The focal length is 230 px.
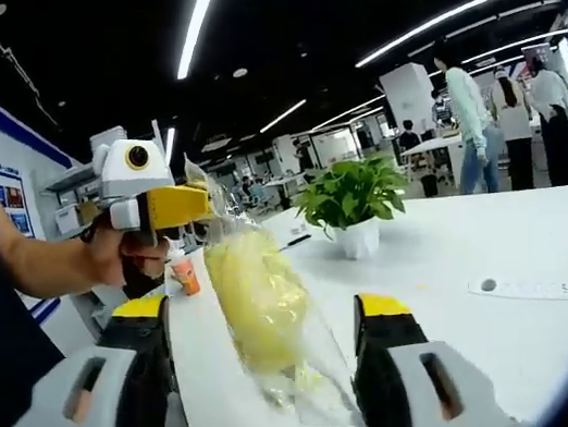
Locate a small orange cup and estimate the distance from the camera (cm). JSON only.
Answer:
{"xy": [184, 272], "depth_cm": 84.4}

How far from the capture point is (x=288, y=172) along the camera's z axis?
5916mm

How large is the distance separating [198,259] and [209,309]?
2.461 ft

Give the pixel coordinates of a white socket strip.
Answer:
(521, 290)

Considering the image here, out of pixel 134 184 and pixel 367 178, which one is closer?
pixel 134 184

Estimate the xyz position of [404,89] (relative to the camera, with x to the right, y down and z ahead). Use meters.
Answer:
(2.901, -2.794, 4.272)

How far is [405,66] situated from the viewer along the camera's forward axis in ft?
12.989

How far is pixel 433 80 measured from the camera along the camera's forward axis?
4386 millimetres

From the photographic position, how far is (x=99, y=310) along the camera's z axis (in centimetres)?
172.1

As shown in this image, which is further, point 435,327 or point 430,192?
point 430,192

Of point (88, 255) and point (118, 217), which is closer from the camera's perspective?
point (118, 217)

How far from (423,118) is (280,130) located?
3.669 m

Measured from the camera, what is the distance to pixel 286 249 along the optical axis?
42.38 inches

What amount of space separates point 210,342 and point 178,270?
0.414 m

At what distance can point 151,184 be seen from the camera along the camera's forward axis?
203mm

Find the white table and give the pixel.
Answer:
(478, 245)

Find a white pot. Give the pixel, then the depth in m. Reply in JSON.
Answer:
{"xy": [359, 240], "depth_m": 0.694}

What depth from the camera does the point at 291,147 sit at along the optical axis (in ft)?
19.201

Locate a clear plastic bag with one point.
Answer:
(267, 322)

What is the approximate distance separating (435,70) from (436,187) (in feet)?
11.616

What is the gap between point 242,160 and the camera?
5.991m

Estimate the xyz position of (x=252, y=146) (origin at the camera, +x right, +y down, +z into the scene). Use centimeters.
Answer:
(-82.2, -180.4, 596.9)
